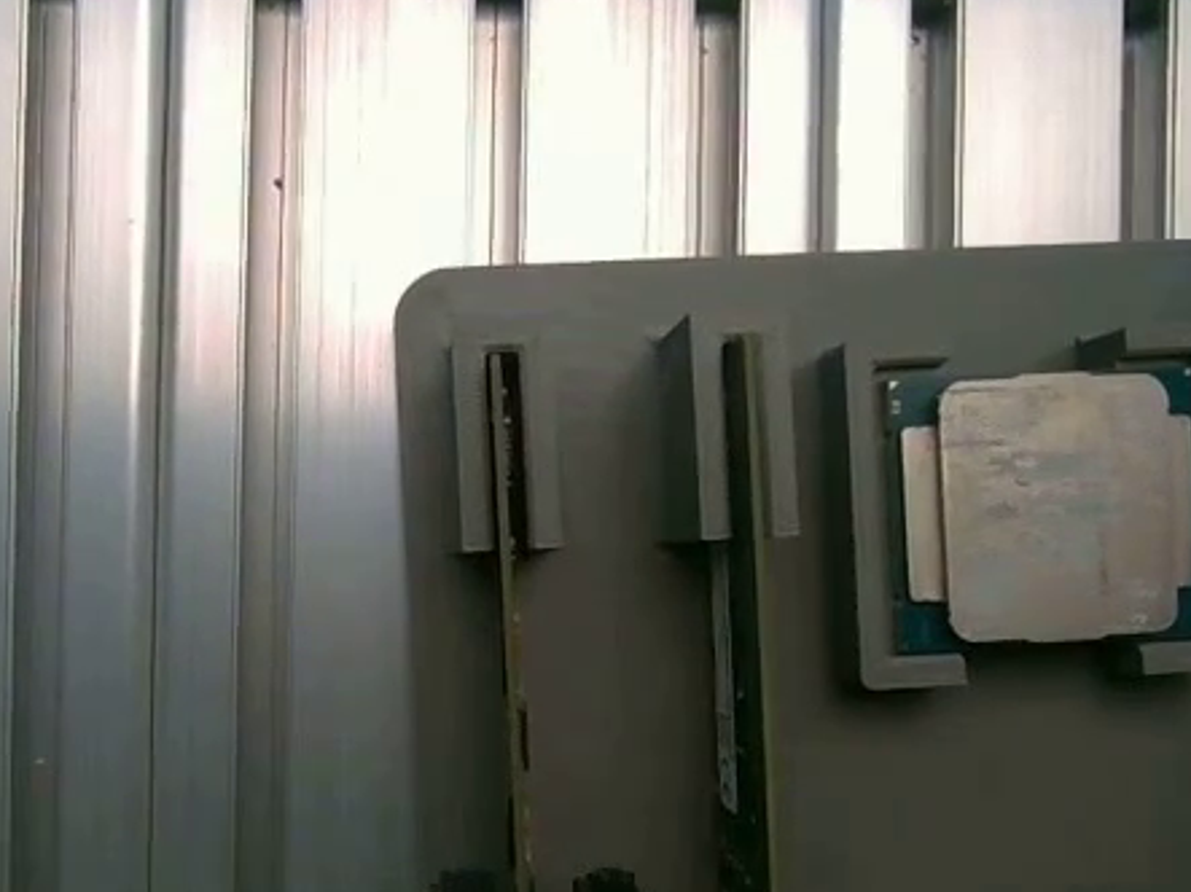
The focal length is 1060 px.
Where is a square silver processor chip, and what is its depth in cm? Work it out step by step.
Position in the image: (1068, 474)
Opposite edges: (1063, 373), (1070, 639)
Size in the image = √((1070 − 1063)² + (639 − 373)²) = 266 px
Actual size ≈ 4.3 cm
Distance from the camera = focal length × actual size / size in the image = 1060 × 4.3 / 266 = 17.1 cm
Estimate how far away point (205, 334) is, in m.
0.189
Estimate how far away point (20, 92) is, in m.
0.188
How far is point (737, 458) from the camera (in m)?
0.161
